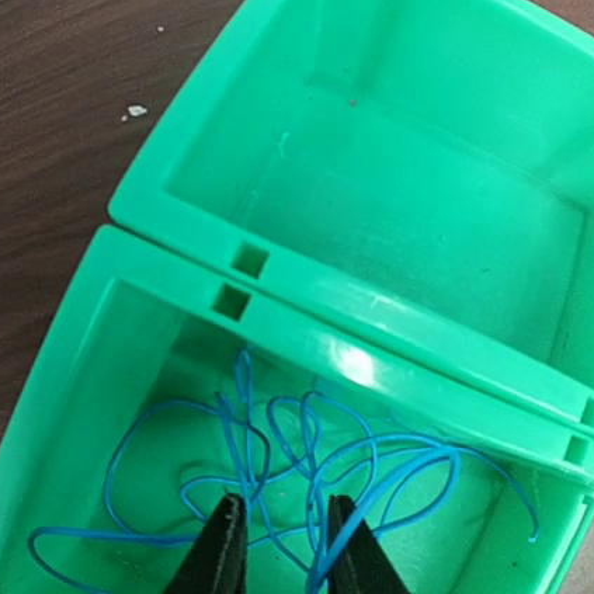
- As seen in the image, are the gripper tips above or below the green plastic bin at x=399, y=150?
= below
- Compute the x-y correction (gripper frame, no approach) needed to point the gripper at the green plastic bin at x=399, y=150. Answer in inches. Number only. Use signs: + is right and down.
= 1.9, -2.1
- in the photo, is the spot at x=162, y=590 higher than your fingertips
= no
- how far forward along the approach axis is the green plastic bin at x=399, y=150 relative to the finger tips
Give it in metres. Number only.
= 0.132
